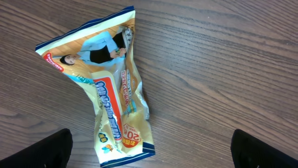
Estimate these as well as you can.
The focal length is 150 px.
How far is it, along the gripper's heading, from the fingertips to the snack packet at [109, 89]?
approximately 8.0 centimetres
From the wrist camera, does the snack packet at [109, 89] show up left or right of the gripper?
left
